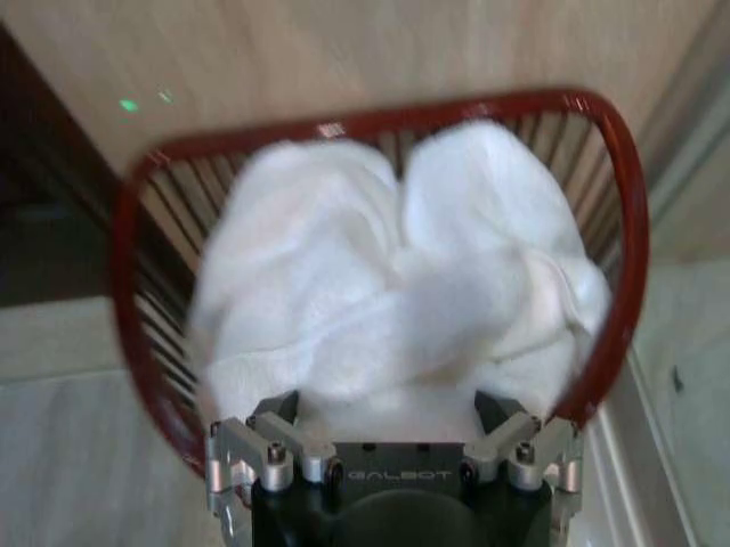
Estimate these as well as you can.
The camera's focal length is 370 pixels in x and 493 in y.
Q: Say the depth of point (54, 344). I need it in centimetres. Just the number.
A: 72.2
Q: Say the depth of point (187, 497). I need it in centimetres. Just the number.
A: 61.2
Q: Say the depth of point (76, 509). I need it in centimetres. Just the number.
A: 62.0
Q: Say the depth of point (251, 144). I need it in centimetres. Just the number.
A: 32.9
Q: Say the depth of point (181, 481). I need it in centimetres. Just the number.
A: 61.9
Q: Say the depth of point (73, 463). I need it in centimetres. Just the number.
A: 64.6
